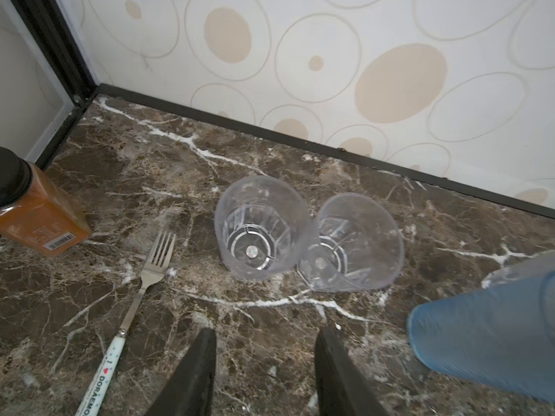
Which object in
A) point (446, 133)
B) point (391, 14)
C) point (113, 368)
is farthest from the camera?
point (446, 133)

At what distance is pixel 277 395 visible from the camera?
0.23 m

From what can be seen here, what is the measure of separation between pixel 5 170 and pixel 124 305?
14.1 centimetres

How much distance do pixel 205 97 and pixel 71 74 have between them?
0.18 metres

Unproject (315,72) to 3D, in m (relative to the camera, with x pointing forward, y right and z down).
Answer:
(0.314, 0.048, -0.164)

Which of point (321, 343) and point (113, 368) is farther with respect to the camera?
point (113, 368)

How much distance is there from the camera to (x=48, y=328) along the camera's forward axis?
209 mm

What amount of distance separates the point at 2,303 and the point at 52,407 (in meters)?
0.10

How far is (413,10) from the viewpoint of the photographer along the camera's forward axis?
0.25 m

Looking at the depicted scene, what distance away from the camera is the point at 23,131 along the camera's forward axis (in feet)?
0.95

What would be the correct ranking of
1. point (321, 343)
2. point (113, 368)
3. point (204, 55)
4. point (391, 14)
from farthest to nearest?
point (204, 55), point (391, 14), point (113, 368), point (321, 343)

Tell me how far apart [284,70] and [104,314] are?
0.33 meters

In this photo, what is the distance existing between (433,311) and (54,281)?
38.5 centimetres

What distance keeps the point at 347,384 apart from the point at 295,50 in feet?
1.04

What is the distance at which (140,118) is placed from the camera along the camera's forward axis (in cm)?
32.2

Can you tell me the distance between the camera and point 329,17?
262 millimetres

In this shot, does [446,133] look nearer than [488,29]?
No

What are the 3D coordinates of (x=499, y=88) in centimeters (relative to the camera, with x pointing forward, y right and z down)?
(31.0, 27.1, -13.8)

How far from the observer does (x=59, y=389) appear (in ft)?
0.64

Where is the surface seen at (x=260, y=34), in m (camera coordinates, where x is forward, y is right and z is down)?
(0.281, -0.020, -0.191)

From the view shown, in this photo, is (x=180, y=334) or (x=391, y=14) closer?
(x=180, y=334)

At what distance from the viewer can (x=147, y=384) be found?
211 millimetres

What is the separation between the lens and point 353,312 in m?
0.28
